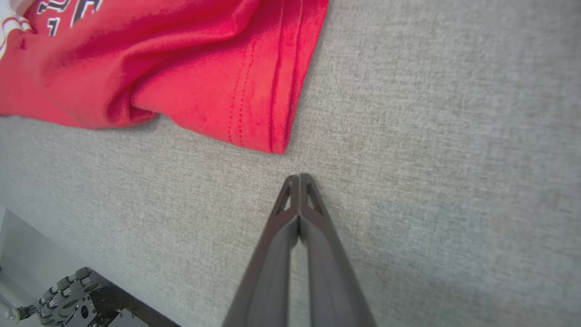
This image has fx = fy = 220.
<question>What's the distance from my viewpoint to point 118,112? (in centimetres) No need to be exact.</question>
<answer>about 12 cm</answer>
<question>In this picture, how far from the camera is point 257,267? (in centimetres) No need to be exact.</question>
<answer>about 6 cm</answer>
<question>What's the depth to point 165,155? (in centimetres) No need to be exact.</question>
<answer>about 13 cm</answer>
